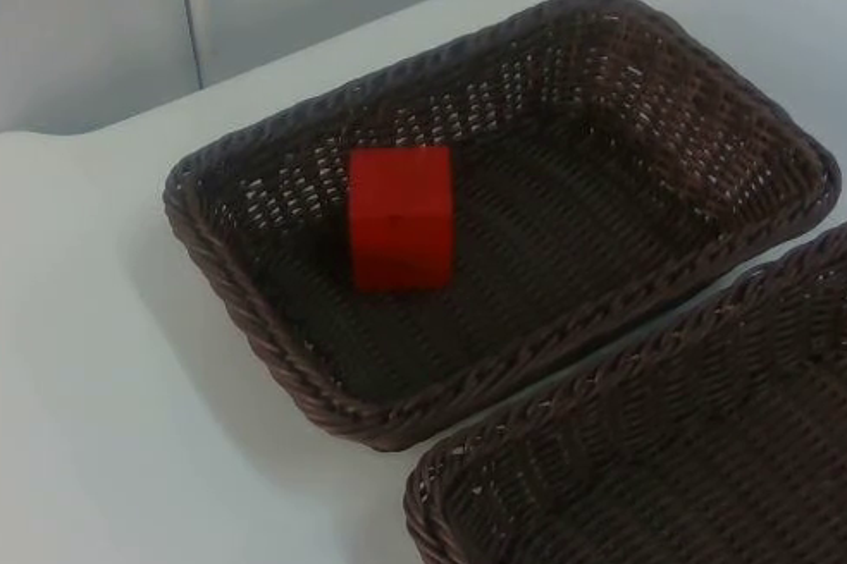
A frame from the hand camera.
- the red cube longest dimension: 0.068 metres
